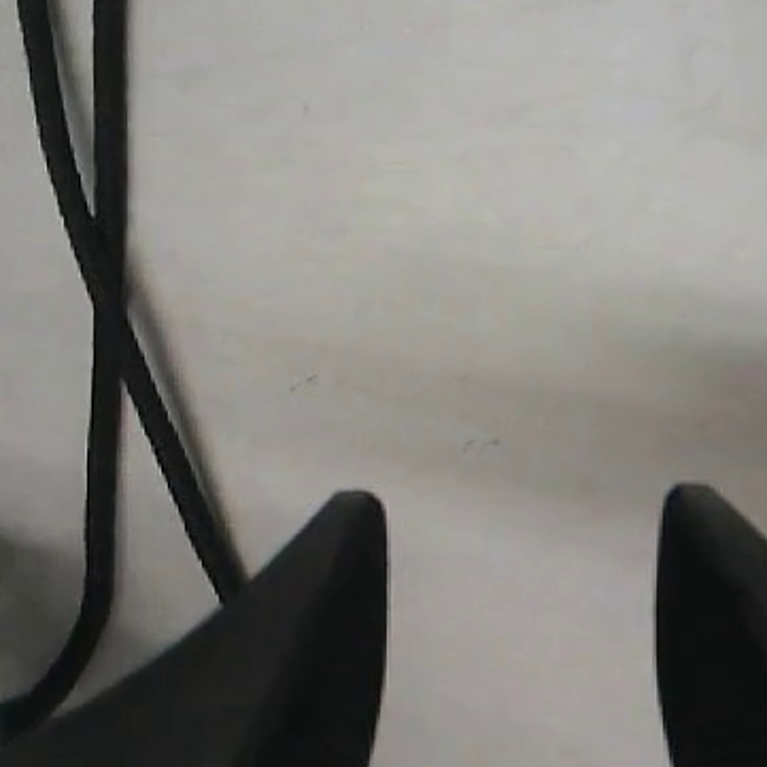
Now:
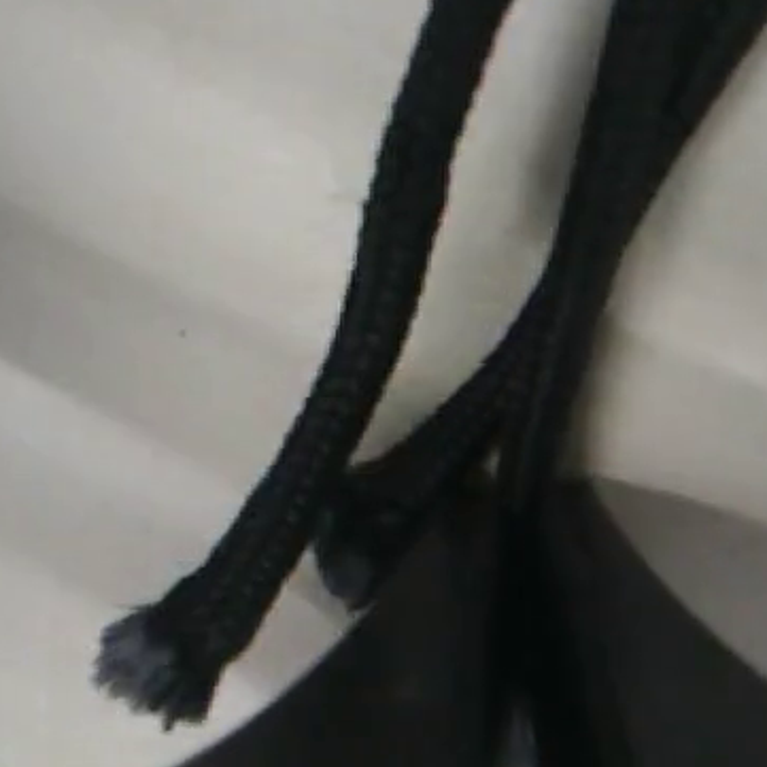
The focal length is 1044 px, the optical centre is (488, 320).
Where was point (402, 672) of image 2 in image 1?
on the gripper
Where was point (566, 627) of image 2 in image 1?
on the gripper
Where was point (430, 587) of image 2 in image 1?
on the gripper
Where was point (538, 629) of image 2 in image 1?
on the gripper
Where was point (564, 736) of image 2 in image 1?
on the gripper
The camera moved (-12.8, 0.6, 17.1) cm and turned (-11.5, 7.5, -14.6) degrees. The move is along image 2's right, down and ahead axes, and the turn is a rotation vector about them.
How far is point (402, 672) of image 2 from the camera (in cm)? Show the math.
In image 1: it moves with the camera, so can't triangulate
Depth by eye ≈ 7.7 cm
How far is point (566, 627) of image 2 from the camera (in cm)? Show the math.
In image 1: it moves with the camera, so can't triangulate
Depth by eye ≈ 9.0 cm
